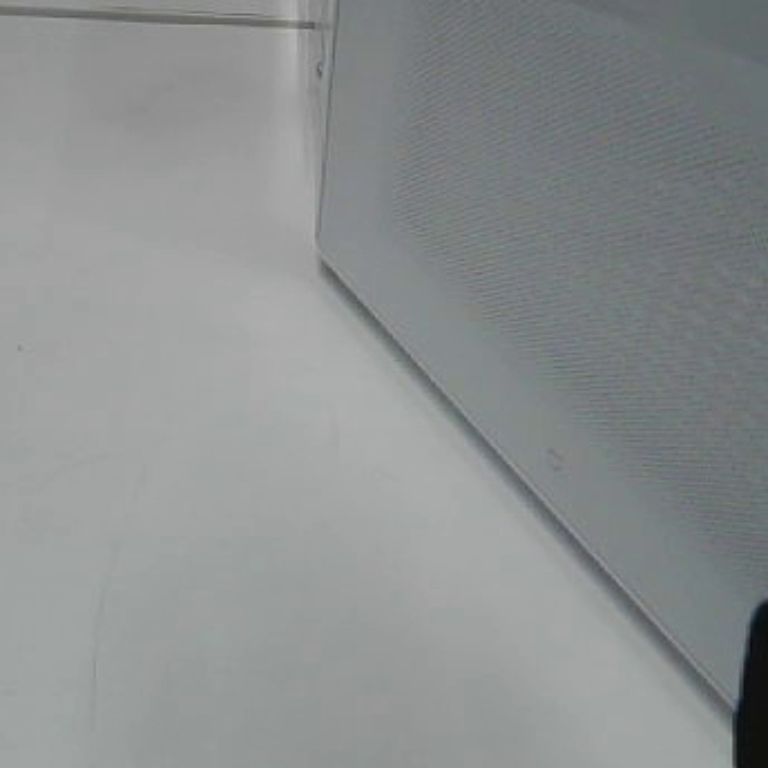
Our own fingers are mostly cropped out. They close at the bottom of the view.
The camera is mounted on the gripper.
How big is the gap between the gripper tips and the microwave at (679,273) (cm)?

About 26.0 centimetres from the microwave at (679,273).

